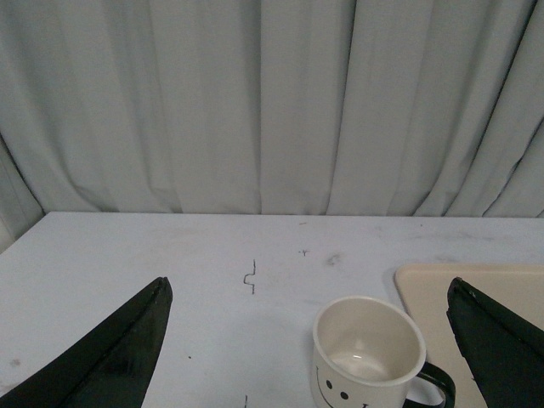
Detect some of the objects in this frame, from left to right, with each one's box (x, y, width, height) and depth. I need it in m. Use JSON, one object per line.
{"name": "gray curtain", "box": [0, 0, 544, 217], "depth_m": 0.475}
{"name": "white mug", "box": [311, 296, 144, 112], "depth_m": 0.371}

